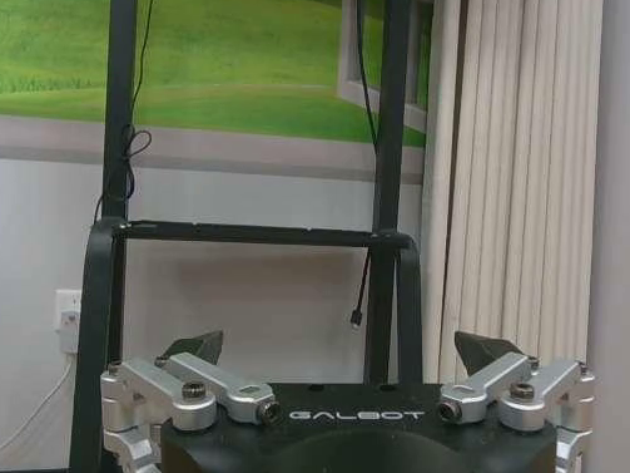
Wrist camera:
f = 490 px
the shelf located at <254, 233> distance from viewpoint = 756 mm.
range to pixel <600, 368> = 1037 mm.
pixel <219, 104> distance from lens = 1013 mm.
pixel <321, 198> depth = 1071 mm.
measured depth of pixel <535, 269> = 1014 mm.
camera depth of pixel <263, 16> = 1014 mm.
